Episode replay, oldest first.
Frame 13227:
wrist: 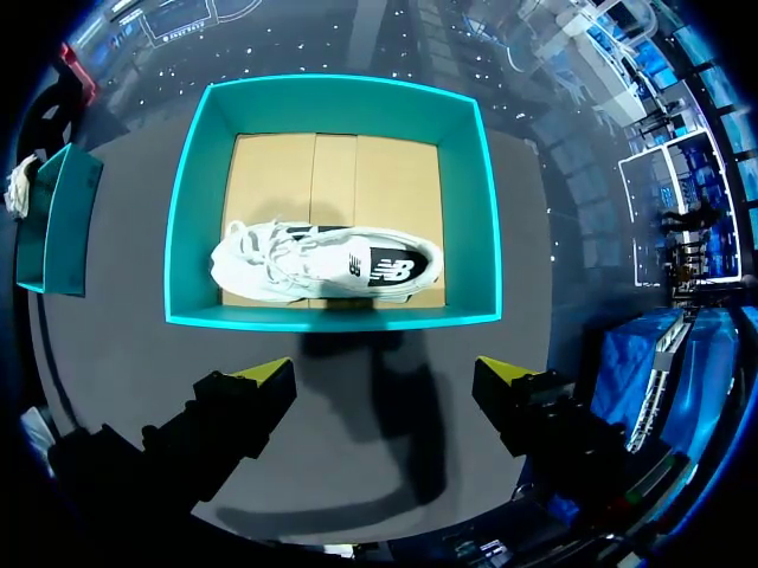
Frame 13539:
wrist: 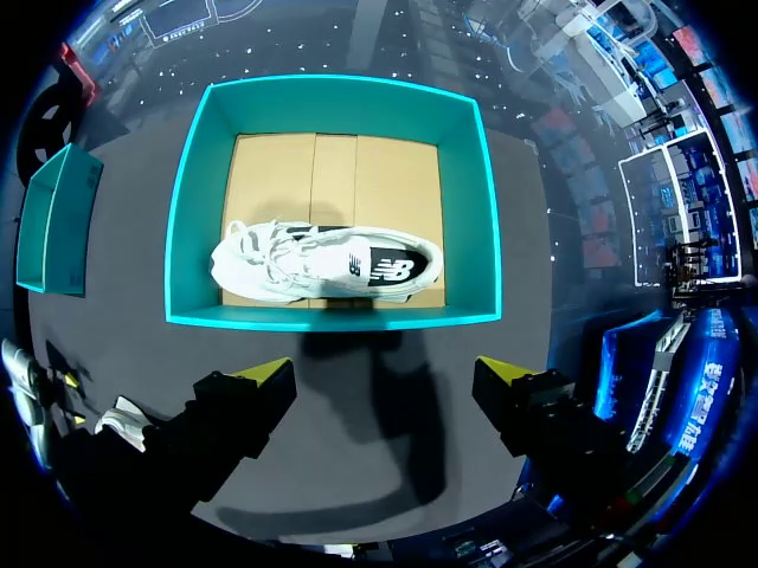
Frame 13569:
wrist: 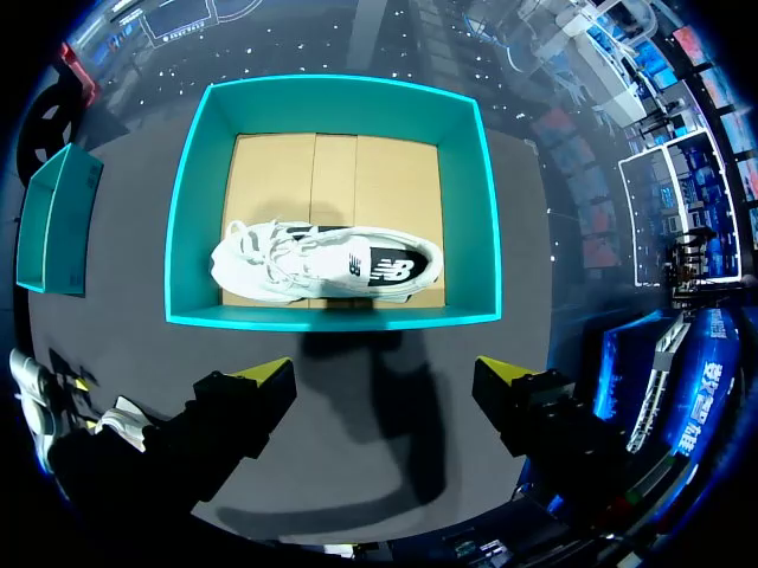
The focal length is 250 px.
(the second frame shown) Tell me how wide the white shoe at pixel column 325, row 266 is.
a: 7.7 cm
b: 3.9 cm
a

